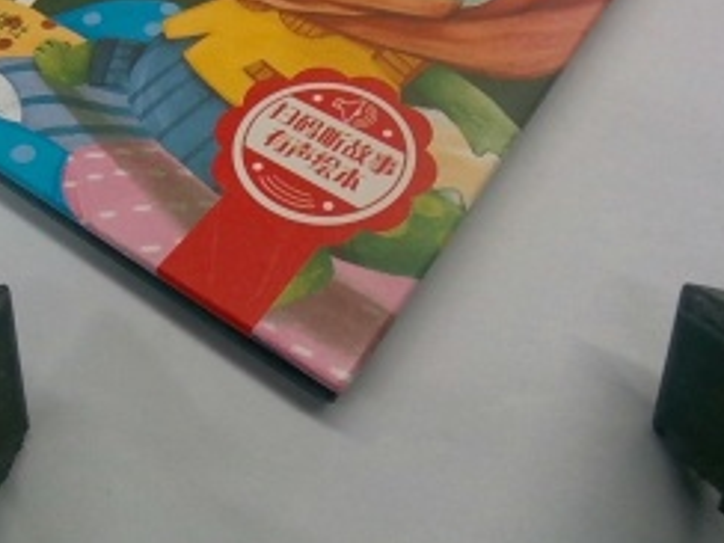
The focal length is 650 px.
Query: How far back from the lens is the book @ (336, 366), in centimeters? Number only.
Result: 9.5
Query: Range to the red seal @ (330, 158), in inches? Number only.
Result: 4.4
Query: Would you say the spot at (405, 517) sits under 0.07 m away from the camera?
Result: Nope
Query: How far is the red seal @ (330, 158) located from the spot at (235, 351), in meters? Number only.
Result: 0.037
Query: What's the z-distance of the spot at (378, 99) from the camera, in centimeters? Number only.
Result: 12.0
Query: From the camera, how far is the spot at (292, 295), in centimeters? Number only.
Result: 9.9
